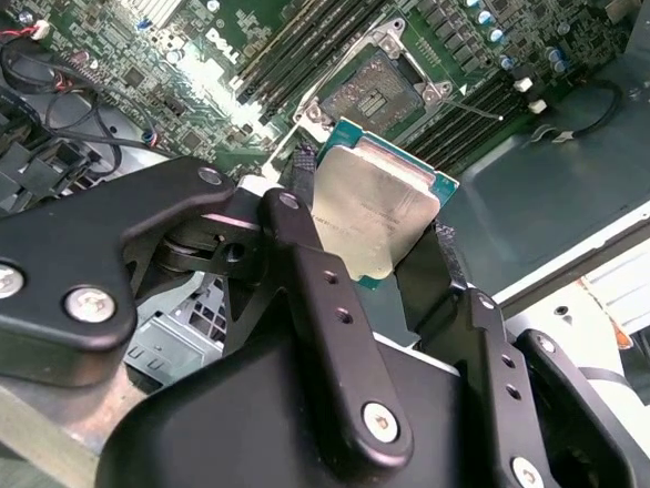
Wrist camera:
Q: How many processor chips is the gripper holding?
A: The gripper is holding one processor chip.
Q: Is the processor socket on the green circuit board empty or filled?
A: The processor socket is empty.
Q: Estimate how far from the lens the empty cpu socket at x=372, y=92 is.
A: approximately 31.7 centimetres
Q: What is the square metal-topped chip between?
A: The chip is between the fingers of the black gripper.
